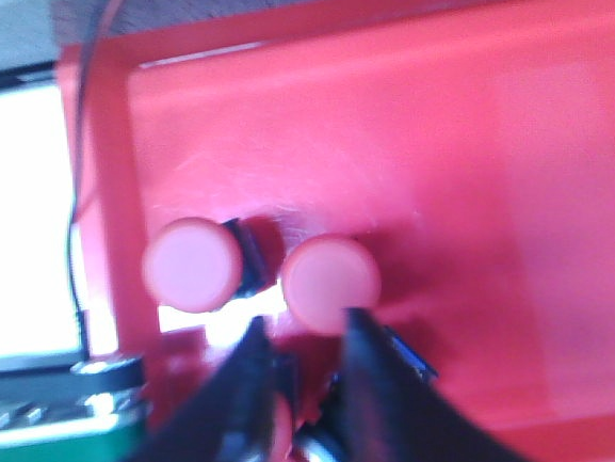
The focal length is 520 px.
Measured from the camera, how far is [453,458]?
0.065m

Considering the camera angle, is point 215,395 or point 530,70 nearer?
point 215,395

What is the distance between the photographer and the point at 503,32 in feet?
0.894

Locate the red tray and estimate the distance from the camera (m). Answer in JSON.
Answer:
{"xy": [520, 179], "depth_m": 0.270}

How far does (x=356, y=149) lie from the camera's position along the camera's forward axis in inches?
10.86

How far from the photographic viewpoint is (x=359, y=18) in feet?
0.862

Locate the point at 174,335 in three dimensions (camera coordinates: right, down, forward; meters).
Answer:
(-0.069, 0.054, 0.277)

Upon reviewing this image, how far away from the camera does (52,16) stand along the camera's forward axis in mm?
203

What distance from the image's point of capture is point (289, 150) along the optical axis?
0.912ft

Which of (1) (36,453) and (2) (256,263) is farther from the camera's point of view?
(2) (256,263)

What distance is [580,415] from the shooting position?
26.2 cm

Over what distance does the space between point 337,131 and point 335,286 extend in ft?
0.354

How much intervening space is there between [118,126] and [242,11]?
96 millimetres

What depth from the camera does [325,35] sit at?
27.5 centimetres

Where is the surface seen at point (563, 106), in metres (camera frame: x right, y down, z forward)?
(0.131, -0.064, 0.270)

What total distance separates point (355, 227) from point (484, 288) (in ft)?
0.234

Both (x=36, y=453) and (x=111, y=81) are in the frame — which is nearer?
(x=36, y=453)

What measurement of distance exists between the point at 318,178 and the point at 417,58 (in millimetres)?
82
